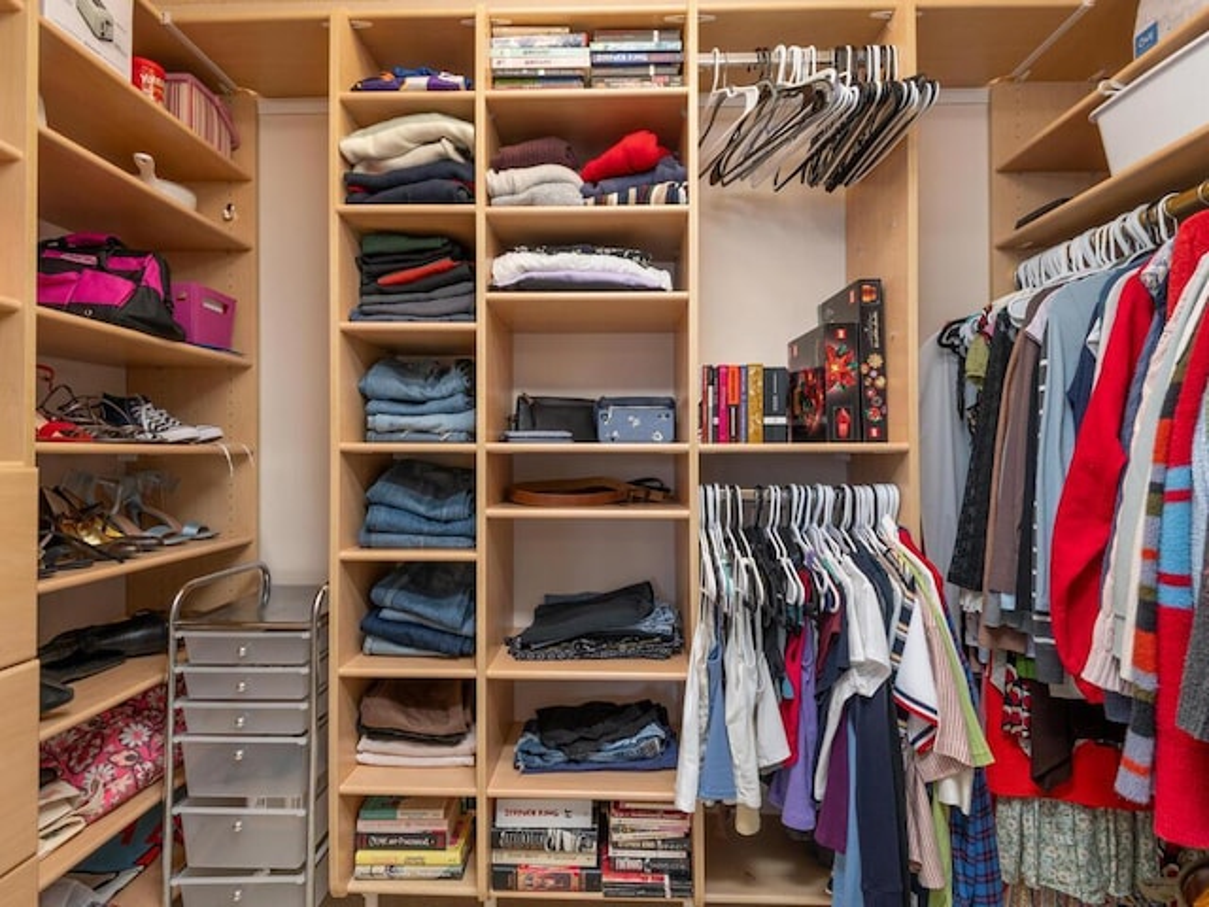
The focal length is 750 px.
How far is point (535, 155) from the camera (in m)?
1.498
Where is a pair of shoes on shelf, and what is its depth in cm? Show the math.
Pixel: (155, 422)
Endpoints: (104, 403), (218, 439)
Size in the image = √((218 − 104)² + (439 − 403)²) = 120 px
Actual size ≈ 24.5 cm
Distance from the camera = focal length × actual size / size in the image = 750 × 24.5 / 120 = 153.1 cm
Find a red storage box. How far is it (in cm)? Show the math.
Pixel: (201, 110)
Endpoints: (167, 76), (235, 148)
Size in the image = √((235 − 167)² + (148 − 76)²) = 99 px
Actual size ≈ 21.3 cm
Distance from the camera = focal length × actual size / size in the image = 750 × 21.3 / 99 = 161.4 cm
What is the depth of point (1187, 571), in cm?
100.5
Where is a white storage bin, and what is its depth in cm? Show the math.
Pixel: (248, 832)
Endpoints: (186, 832), (323, 830)
Size in the image = √((323 − 186)² + (832 − 830)²) = 137 px
Actual size ≈ 26.6 cm
Distance from the camera = focal length × actual size / size in the image = 750 × 26.6 / 137 = 145.6 cm
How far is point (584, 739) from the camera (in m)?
1.501
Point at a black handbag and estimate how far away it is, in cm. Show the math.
Pixel: (556, 414)
Endpoints: (516, 410), (595, 420)
Size in the image = √((595 − 516)² + (420 − 410)²) = 80 px
Actual size ≈ 17.3 cm
Distance from the camera = focal length × actual size / size in the image = 750 × 17.3 / 80 = 162.2 cm
